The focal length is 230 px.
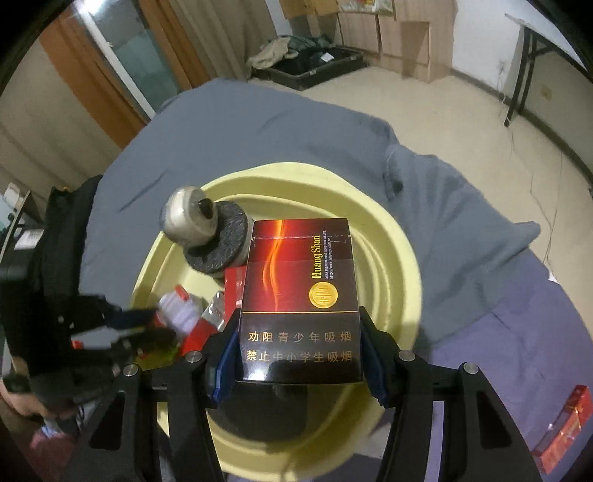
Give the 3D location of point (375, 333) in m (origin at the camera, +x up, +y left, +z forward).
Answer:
(-0.035, -0.034, 0.090)

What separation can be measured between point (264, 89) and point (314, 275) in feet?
1.822

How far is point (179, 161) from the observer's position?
0.454m

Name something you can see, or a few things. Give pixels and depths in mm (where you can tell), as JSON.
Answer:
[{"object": "red box", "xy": [563, 430]}, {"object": "open suitcase", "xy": [315, 66], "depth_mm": 1169}, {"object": "dark Huangshan cigarette carton", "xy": [298, 296], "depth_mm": 105}, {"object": "purple cloth", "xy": [519, 352]}]

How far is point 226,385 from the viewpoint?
0.072 meters

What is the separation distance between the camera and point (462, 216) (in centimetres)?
23.0

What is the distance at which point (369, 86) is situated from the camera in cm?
114.7

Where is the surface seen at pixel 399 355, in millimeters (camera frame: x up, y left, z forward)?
(-38, -38, 72)

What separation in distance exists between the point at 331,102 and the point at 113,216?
1.244 metres

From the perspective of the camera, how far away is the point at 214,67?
3.927ft

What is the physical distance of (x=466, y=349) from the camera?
0.176 m

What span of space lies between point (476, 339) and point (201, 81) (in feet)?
6.336

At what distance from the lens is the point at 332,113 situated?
370 millimetres

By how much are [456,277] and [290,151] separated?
30.9cm

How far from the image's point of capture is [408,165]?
0.252 m

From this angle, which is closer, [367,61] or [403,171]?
[403,171]

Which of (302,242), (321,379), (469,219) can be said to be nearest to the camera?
(321,379)

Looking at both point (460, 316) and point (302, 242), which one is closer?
point (302, 242)
